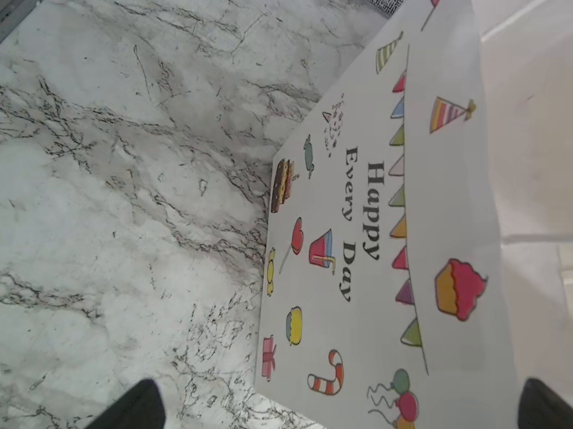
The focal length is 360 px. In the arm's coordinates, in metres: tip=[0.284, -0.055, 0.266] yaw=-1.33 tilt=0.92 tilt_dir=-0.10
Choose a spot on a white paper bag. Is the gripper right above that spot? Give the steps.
White paper bag: pixel (421, 307)
Where the gripper would land: (214, 364)
Gap right in the picture ≈ 0.046 m
Gap up in the picture ≈ 0.026 m
Picture right, in the arm's axes = (cos(yaw), sin(yaw)) = (cos(-1.33), sin(-1.33)) = (0.238, -0.971)
Picture up, in the arm's axes = (-sin(yaw), cos(yaw)) = (0.971, 0.238)
Move = gap right * picture right + gap up * picture up = 0.046 * (0.238, -0.971) + 0.026 * (0.971, 0.238) = (0.036, -0.038) m
Goal = tip + move = (0.284, -0.055) + (0.036, -0.038) = (0.320, -0.093) m
Length of the move = sqrt(0.036^2 + (-0.038)^2) = 0.052 m
Lined up (within 0.02 m)? 0.052 >= 0.02, so no
